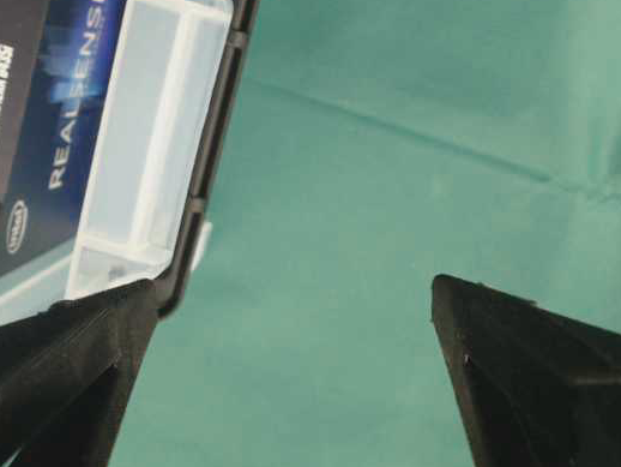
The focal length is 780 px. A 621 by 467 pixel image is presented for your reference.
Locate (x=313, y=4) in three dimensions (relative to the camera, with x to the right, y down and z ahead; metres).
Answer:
(0.001, -0.106, 0.365)

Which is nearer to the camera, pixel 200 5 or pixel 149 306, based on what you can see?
pixel 149 306

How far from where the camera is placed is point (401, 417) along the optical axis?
15.80 inches

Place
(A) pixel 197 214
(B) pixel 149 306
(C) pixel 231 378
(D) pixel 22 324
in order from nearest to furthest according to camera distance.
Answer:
(D) pixel 22 324 → (B) pixel 149 306 → (A) pixel 197 214 → (C) pixel 231 378

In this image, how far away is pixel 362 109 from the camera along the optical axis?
37.3cm

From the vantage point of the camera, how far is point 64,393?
115mm

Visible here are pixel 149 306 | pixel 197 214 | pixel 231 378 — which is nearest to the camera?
pixel 149 306

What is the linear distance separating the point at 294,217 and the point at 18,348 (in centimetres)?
28.1

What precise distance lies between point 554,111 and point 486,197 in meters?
0.050

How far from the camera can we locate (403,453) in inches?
15.94

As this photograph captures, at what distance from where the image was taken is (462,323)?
0.140m

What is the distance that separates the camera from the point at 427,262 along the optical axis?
1.261 ft

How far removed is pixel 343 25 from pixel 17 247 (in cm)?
17.8

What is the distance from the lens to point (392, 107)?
14.62 inches

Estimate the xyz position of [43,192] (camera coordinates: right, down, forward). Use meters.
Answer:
(-0.104, -0.016, 0.302)

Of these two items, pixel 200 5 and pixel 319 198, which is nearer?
pixel 200 5

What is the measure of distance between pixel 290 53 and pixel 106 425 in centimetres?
26.7

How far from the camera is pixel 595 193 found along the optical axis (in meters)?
0.370

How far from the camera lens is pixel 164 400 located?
412mm

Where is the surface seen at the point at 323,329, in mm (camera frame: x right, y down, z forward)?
(6, 49, 396)

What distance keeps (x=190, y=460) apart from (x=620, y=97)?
0.283 meters

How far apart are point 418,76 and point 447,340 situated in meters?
0.237

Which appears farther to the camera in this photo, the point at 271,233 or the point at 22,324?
the point at 271,233
